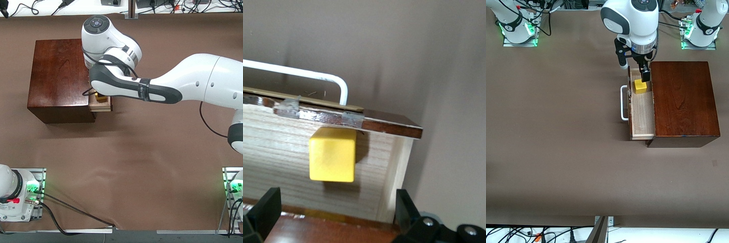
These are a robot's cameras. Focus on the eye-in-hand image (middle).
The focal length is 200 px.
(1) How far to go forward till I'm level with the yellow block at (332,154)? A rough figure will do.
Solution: 0.05 m
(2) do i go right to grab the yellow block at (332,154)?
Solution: no
